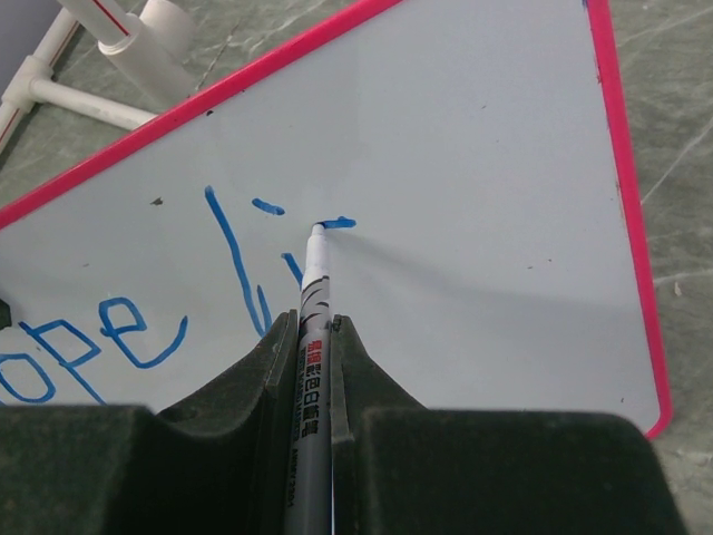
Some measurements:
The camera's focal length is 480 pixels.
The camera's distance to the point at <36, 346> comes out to 20.8 cm.
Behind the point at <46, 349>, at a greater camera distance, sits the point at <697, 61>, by 15.5 cm.
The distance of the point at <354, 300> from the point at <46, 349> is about 14.0 cm.
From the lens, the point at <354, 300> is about 21.1 cm away.
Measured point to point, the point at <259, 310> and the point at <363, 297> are 4.6 cm apart.
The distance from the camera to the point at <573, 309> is 22.7 cm.
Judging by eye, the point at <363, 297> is 21.0 cm from the camera.
